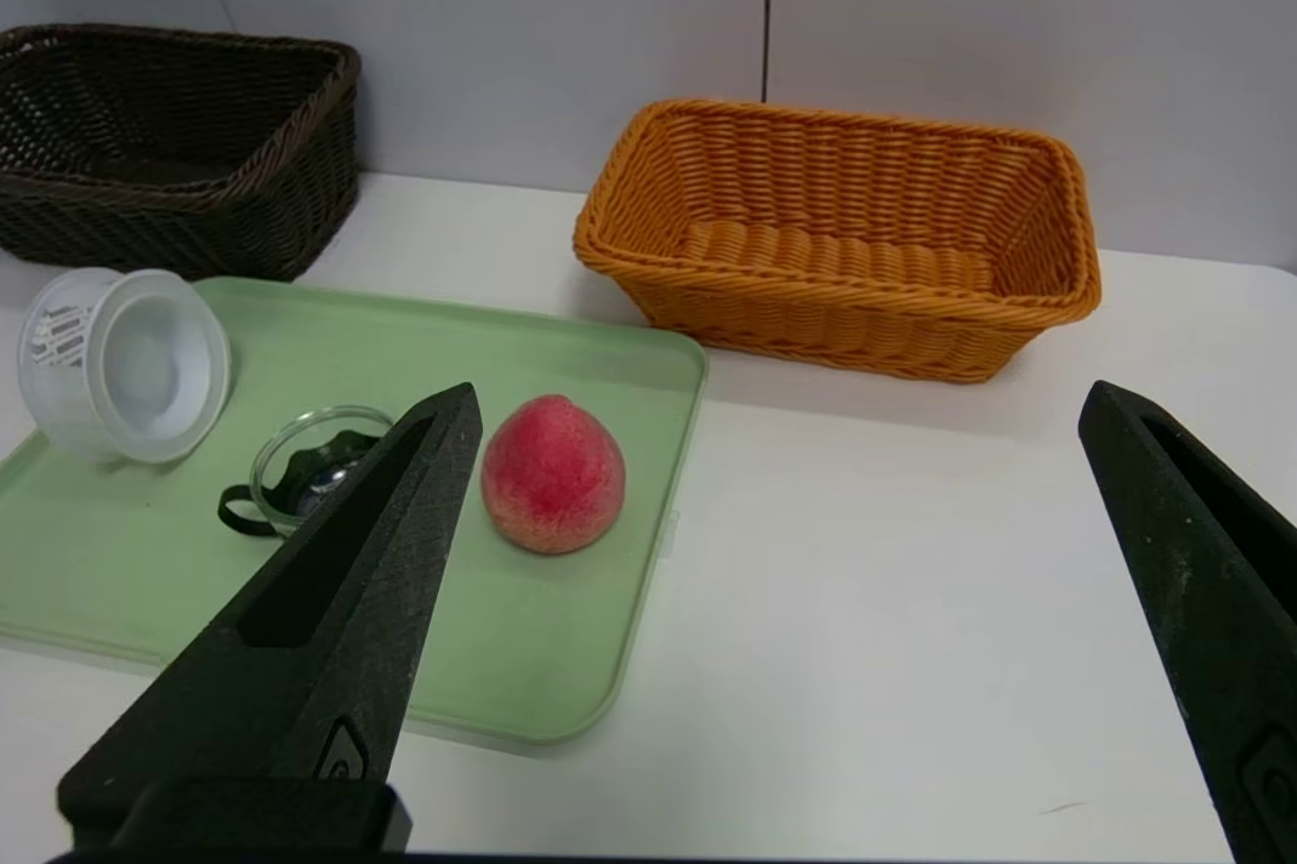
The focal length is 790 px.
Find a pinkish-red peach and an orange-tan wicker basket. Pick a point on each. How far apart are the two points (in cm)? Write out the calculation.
Pinkish-red peach: pixel (555, 475), depth ≈ 36.8 cm
Orange-tan wicker basket: pixel (830, 238), depth ≈ 57.6 cm
Offset in the image plane ≈ 23.0 cm
Depth offset = 57.6 - 36.8 = 20.8 cm
Total distance = √(offset in the image plane² + depth offset²) = √(23.0² + 20.8²) = 31.0 cm
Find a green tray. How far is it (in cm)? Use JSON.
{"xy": [86, 556], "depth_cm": 41.5}
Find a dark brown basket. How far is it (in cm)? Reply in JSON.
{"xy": [140, 147], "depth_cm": 65.8}
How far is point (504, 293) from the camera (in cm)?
55.7
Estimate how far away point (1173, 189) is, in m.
0.536
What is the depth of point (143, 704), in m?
0.065
